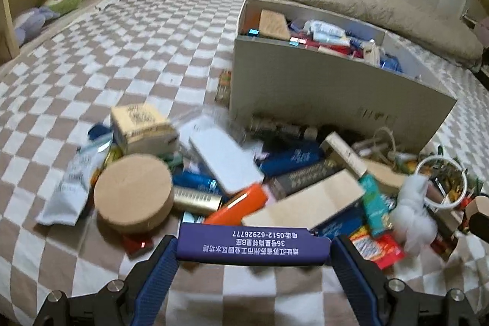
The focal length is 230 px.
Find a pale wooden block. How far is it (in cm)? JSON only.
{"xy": [305, 205], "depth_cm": 18.4}
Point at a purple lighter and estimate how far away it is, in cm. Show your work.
Pixel: (254, 248)
Edges: (252, 266), (254, 227)
Apparent size = √((254 - 252)² + (266 - 227)²) = 39 px
Actual size ≈ 1.9 cm
Distance = focal length × actual size / apparent size = 230 × 1.9 / 39 = 11.2 cm
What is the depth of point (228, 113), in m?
0.286
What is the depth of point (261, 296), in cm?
15.6
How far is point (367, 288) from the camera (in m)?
0.071
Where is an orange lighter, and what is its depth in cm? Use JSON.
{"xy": [237, 209], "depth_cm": 17.1}
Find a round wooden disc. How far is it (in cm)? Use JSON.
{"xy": [133, 192], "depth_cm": 15.8}
